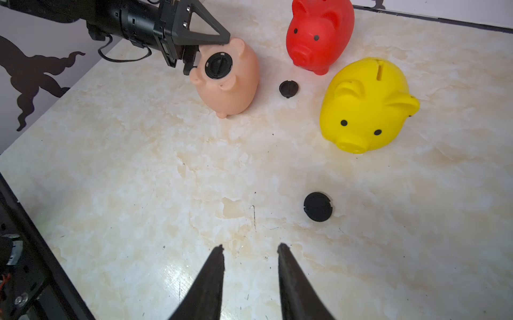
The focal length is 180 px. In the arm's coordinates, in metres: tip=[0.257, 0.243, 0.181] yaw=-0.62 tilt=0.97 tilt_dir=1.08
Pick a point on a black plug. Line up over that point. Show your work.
Black plug: pixel (218, 65)
Going straight down, the gripper lands at: (272, 257)
Offset right in the picture ≈ -0.063 m
Offset up in the picture ≈ 0.239 m
Picture right, in the arm's axes = (cos(yaw), sin(yaw)) = (cos(-0.62), sin(-0.62)) = (0.814, -0.581)
Picture up, in the arm's axes = (-sin(yaw), cos(yaw)) = (0.581, 0.814)
Move = offset right × picture right + offset up × picture up = -0.063 × (0.814, -0.581) + 0.239 × (0.581, 0.814) = (0.088, 0.231) m
Target = tip + move = (0.257, 0.243) + (0.088, 0.231) = (0.345, 0.474) m
Distance to move = √(0.088² + 0.231²) = 0.247 m
Already lined up (within 0.02 m)? 0.247 ≥ 0.02, so no
